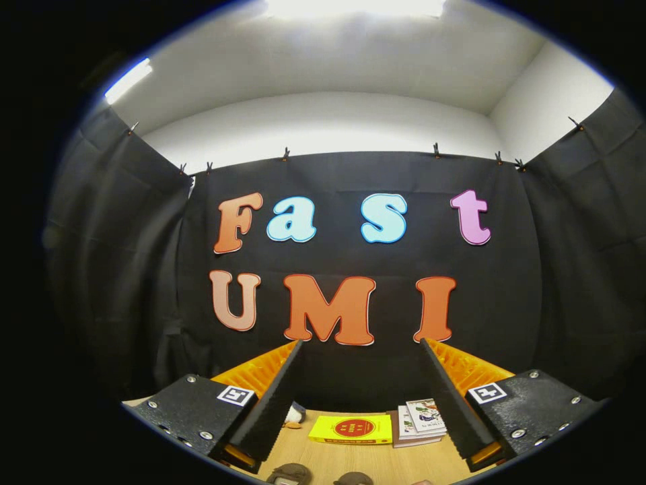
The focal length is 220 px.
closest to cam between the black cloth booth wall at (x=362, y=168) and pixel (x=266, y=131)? The black cloth booth wall at (x=362, y=168)
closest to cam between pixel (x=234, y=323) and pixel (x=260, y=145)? Pixel (x=234, y=323)
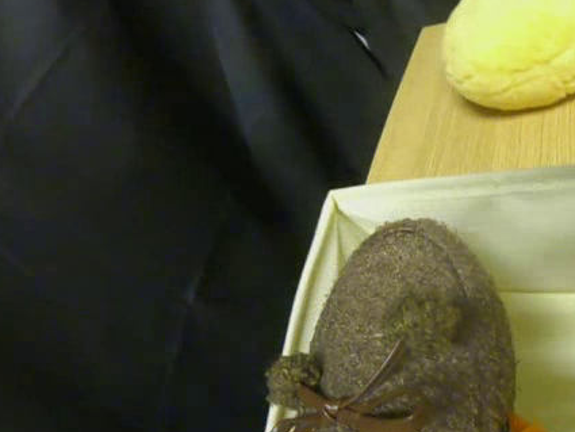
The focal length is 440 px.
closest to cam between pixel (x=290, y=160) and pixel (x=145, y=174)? Pixel (x=145, y=174)
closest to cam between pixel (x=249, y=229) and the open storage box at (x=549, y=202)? The open storage box at (x=549, y=202)
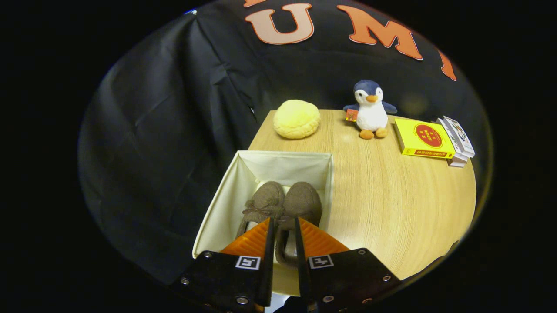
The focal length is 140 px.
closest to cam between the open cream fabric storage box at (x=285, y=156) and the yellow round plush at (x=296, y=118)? The open cream fabric storage box
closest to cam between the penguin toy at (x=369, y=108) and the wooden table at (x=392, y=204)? The wooden table
